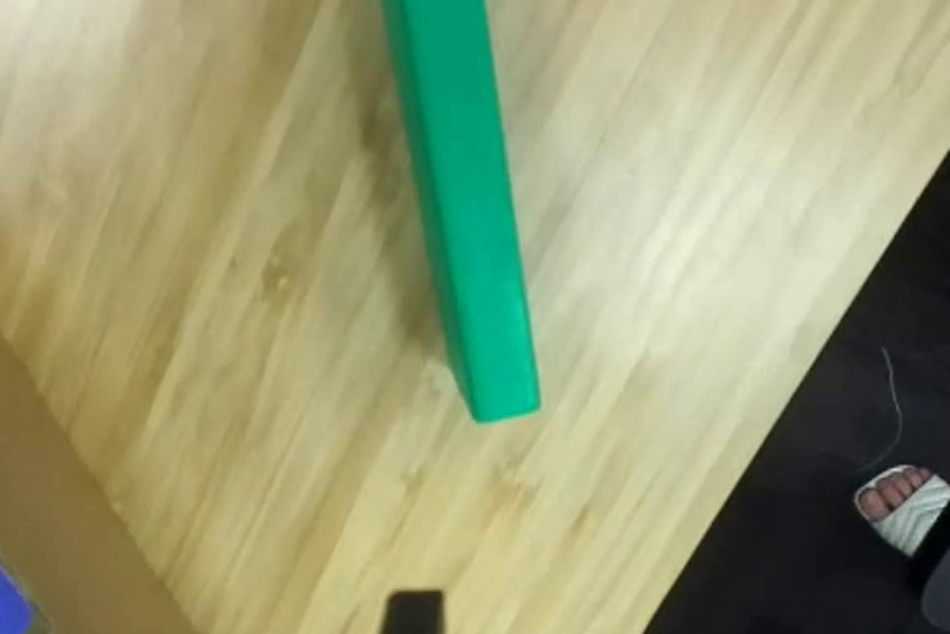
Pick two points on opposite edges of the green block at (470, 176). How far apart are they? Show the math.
Actual size ≈ 1.7 cm
Edge pixels: (417, 186), (507, 170)
Size in pixels = √((507 − 417)² + (186 − 170)²) = 91 px
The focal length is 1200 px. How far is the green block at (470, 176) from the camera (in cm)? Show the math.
Distance = focal length × actual size / size in pixels = 1200 × 1.7 / 91 = 22.4 cm
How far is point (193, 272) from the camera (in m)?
0.248
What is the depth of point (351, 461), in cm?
27.8
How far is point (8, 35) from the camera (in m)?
0.219
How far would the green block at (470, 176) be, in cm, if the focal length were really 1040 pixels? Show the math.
Distance = focal length × actual size / size in pixels = 1040 × 1.7 / 91 = 19.4 cm
